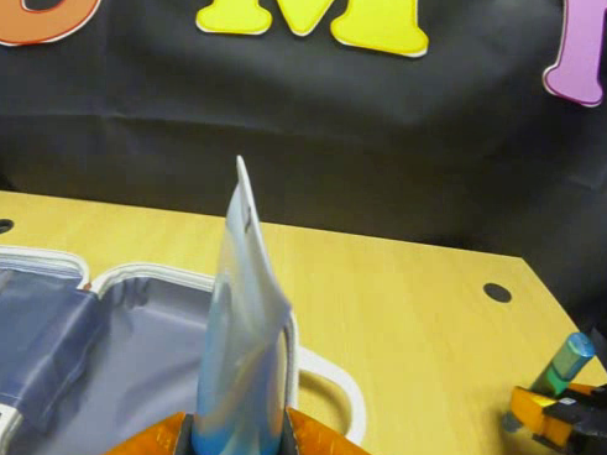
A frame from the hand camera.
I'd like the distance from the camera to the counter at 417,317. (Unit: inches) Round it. About 19 inches.
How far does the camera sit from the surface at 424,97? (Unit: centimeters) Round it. About 55 centimeters.
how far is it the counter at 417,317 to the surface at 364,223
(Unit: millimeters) About 230 millimeters.
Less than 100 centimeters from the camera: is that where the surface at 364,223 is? Yep.
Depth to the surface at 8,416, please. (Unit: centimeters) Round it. About 18 centimeters.
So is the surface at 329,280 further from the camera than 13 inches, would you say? Yep.
